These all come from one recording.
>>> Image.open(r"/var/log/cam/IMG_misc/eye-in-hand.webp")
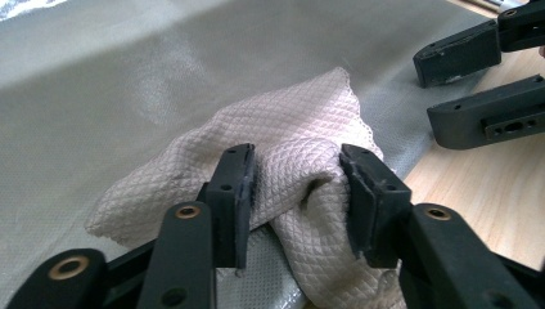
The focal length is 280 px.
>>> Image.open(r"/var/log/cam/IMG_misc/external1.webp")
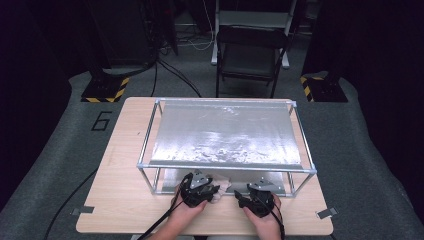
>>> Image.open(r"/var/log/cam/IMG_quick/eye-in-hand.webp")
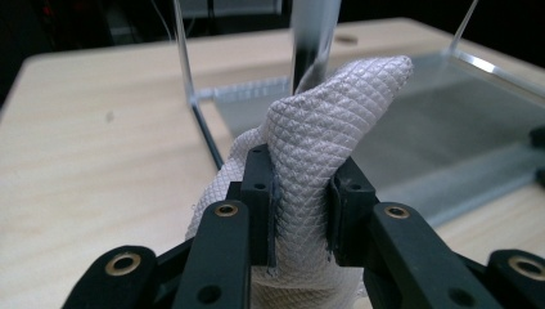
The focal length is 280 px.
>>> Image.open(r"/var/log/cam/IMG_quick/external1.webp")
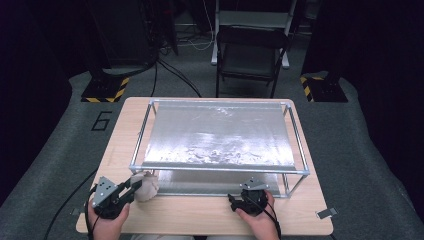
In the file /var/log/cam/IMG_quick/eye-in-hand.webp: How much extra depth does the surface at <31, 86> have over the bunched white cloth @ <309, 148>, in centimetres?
28.3

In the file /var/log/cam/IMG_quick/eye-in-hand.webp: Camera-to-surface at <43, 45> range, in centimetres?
134.7

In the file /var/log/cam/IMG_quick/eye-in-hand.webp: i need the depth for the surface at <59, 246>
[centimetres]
20.2

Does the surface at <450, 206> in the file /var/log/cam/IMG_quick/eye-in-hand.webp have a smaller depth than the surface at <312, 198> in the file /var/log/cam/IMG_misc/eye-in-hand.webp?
No

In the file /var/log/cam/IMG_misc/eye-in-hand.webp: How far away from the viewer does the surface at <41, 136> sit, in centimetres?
13.6

